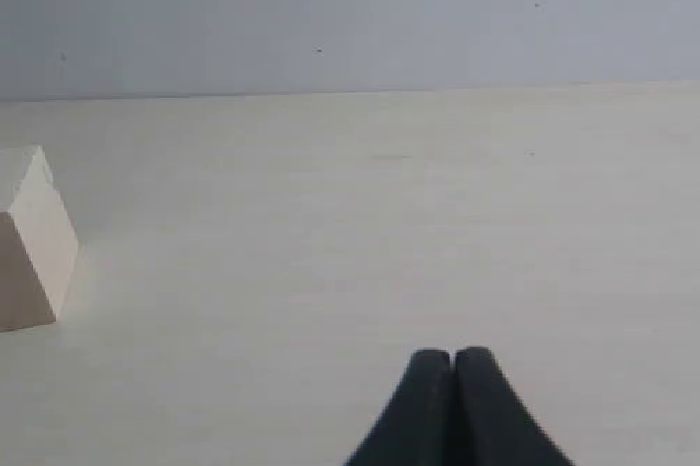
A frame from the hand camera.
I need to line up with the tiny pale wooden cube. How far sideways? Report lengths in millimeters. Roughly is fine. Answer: 237 to the left
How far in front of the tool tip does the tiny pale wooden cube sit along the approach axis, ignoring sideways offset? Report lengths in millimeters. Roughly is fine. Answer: 277
